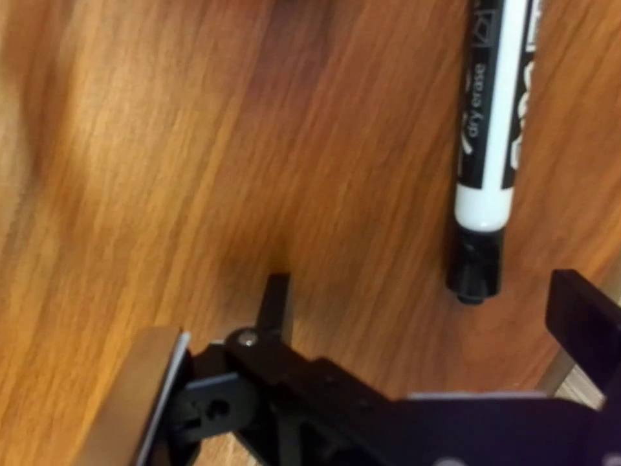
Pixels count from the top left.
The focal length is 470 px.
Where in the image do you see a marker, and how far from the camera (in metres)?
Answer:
(495, 116), 0.13 m
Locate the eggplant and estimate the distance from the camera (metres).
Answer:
I can't spot any eggplant.
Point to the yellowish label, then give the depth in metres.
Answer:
I can't tell, because I don't see any yellowish label.
